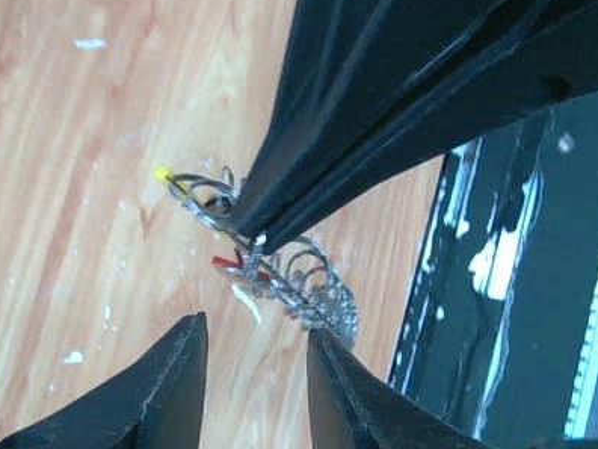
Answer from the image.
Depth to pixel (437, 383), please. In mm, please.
around 409 millimetres
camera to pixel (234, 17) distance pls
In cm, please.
around 48 centimetres
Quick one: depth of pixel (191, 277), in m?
around 0.44 metres
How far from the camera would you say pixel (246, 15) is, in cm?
around 48 centimetres
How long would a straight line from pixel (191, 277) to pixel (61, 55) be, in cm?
around 22 centimetres
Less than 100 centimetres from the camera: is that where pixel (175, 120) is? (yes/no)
yes
